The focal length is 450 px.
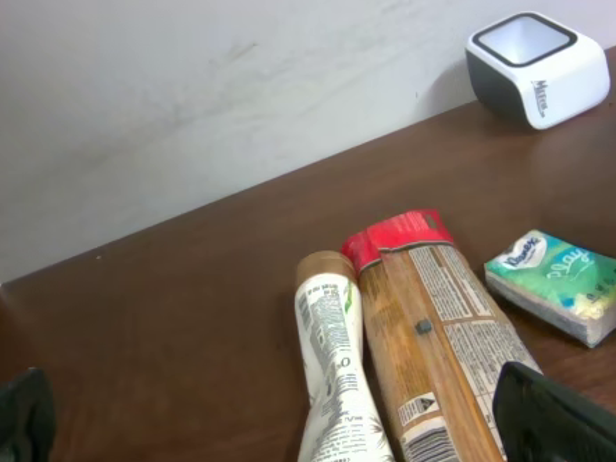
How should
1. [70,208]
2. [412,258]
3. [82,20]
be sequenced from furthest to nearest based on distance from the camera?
[70,208] > [82,20] > [412,258]

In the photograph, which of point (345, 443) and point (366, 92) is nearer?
point (345, 443)

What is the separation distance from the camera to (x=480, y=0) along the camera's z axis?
0.535 m

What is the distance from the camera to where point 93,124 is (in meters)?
0.575

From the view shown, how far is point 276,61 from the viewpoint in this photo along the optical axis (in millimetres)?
553

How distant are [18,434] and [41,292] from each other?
632mm

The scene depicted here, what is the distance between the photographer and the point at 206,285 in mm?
466

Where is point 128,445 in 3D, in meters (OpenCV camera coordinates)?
(-0.133, 0.159, 0.323)

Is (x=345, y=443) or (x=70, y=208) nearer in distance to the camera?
(x=345, y=443)

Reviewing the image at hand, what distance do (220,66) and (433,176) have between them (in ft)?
0.944

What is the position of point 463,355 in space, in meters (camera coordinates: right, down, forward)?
(0.082, 0.066, 0.245)

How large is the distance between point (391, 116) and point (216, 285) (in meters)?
0.320

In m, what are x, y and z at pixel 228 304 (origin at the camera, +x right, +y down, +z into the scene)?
(-0.076, 0.069, 0.425)

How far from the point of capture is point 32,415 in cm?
8.2

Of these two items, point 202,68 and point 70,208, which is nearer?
point 202,68

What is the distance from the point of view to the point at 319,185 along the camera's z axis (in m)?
0.559

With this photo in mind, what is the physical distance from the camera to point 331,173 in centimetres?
57.5

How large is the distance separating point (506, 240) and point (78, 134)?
0.527m

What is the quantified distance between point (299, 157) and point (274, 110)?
0.074 m

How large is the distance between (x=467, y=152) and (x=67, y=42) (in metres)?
0.482

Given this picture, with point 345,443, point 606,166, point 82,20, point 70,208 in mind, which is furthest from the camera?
point 70,208

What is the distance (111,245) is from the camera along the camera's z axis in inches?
25.84

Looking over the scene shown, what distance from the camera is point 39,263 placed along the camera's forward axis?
680 millimetres
